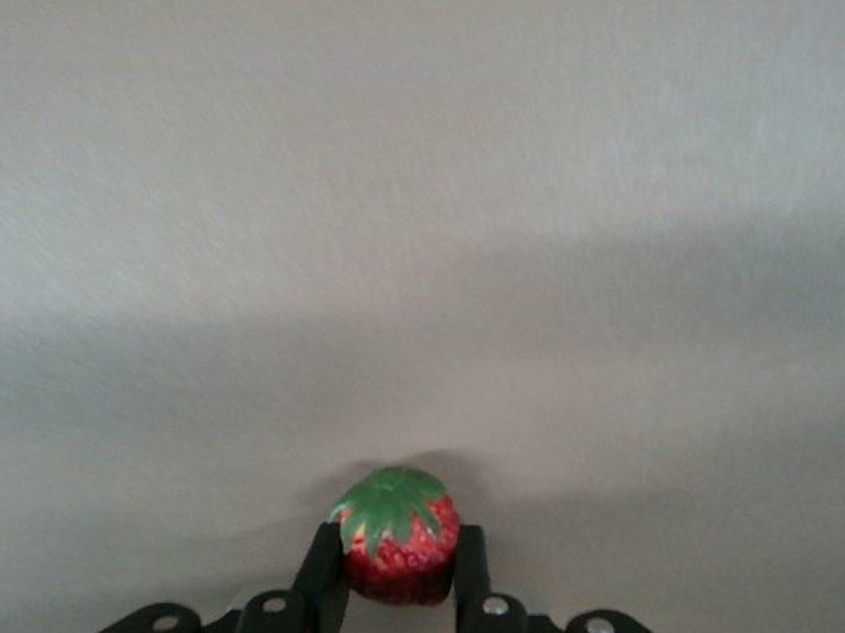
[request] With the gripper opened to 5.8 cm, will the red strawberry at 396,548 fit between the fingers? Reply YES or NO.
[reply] YES
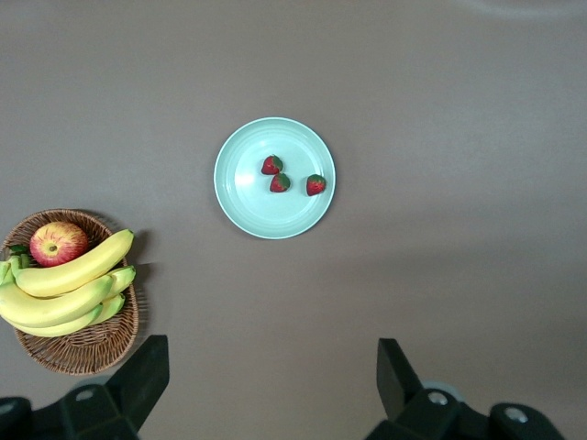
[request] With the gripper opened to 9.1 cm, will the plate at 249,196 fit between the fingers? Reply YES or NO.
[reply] NO
